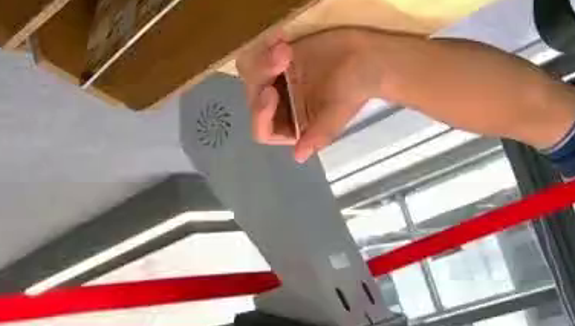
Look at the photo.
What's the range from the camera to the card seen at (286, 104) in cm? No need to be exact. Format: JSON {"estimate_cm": 47}
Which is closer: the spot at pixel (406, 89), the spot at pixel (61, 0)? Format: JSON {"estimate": "spot at pixel (61, 0)"}
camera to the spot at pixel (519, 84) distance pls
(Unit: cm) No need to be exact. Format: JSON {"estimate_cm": 61}
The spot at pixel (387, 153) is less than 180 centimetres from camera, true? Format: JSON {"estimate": false}
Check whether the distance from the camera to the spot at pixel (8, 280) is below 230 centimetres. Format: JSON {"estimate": false}
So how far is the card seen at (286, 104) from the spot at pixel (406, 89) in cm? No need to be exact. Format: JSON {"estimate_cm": 12}
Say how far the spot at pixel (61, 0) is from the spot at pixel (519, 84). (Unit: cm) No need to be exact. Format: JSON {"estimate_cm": 53}
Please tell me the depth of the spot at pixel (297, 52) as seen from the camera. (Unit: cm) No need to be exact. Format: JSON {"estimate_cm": 50}
